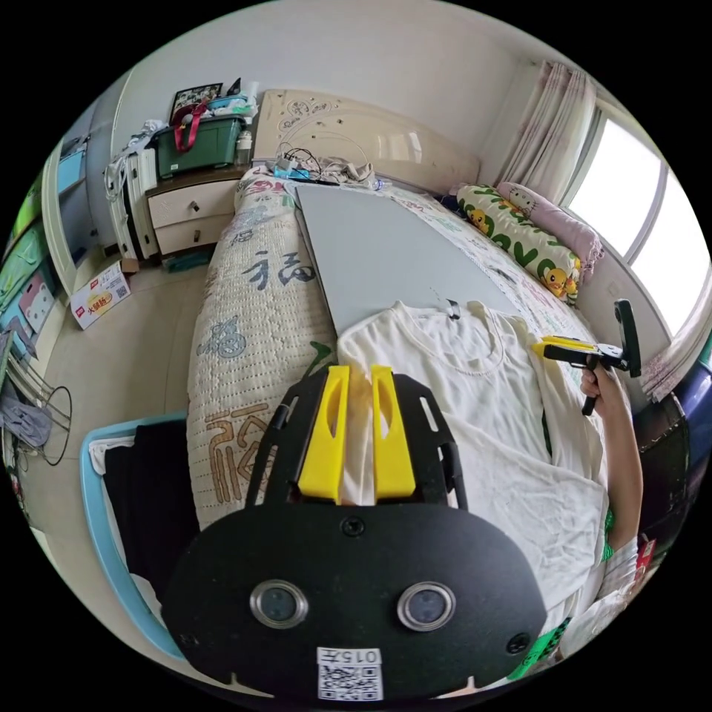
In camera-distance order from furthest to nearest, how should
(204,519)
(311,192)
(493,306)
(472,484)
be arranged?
(311,192) > (493,306) > (472,484) > (204,519)

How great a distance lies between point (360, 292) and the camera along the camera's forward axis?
0.482m

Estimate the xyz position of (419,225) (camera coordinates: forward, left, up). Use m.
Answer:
(1.004, -0.349, 0.773)

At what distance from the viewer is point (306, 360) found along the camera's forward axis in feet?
1.199

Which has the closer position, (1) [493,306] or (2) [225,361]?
(2) [225,361]

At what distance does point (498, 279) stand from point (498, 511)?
1025 mm

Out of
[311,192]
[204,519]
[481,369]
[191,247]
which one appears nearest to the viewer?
[204,519]

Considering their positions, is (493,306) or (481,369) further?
(493,306)

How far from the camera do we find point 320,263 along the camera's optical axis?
0.518 meters

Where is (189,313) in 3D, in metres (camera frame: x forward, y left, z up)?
(1.195, 1.228, 0.355)

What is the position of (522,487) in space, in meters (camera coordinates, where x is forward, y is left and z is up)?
(0.277, -0.312, -0.238)

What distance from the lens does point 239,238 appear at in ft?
1.872

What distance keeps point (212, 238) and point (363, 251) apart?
1.681 meters

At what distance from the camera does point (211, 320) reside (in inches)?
14.96

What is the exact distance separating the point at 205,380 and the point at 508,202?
112.99 inches

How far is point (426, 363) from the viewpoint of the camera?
0.401 metres

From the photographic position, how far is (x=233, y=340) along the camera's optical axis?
35.5 cm

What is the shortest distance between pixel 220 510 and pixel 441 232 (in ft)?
5.019

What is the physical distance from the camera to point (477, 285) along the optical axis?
0.713m

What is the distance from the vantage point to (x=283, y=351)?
1.194 feet

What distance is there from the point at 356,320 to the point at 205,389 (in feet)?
1.042

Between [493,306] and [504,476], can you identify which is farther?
[493,306]

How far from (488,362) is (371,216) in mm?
902
